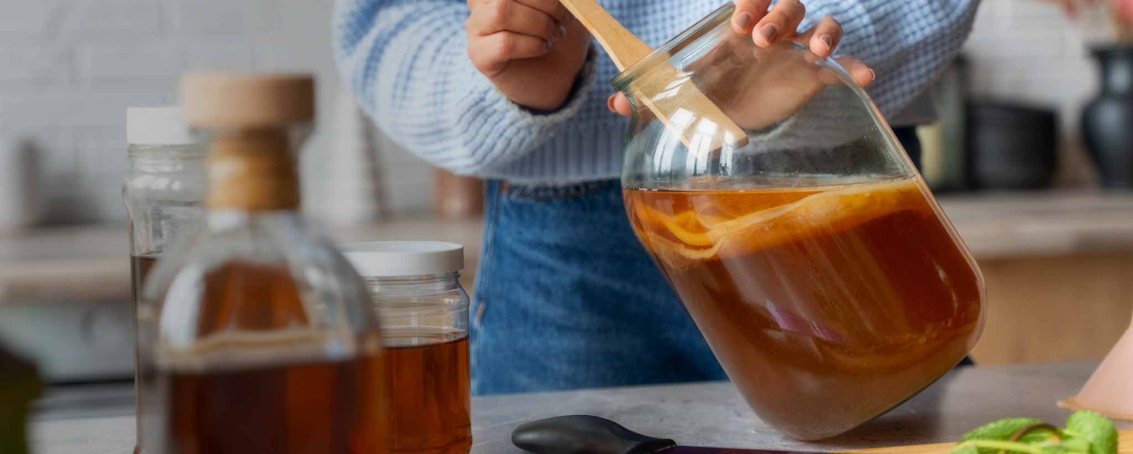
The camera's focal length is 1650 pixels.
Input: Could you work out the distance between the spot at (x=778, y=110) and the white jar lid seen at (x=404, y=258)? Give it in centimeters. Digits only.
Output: 21.1
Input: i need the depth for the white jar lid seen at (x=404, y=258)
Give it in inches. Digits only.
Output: 33.5
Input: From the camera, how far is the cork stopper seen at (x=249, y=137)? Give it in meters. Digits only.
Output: 0.647
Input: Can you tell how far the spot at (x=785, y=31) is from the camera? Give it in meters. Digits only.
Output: 0.890
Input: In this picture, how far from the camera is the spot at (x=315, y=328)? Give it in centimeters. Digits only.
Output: 67.2
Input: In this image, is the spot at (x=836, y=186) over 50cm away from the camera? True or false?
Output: true
